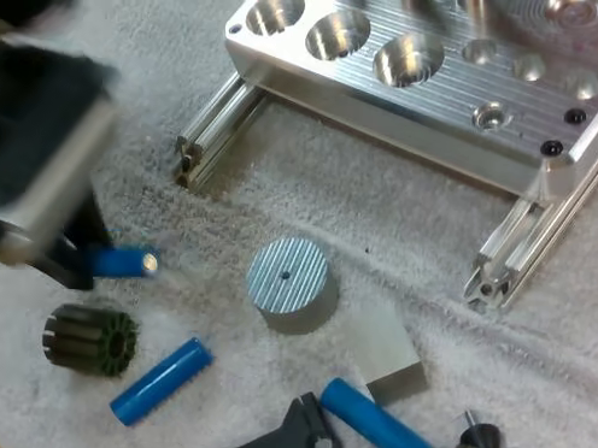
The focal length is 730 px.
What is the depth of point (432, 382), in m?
0.394
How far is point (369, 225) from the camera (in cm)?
45.0
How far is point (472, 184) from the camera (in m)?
0.440
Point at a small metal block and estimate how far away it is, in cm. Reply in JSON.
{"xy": [289, 282], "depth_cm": 41.7}
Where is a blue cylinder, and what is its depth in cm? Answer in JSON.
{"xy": [191, 358], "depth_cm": 43.2}
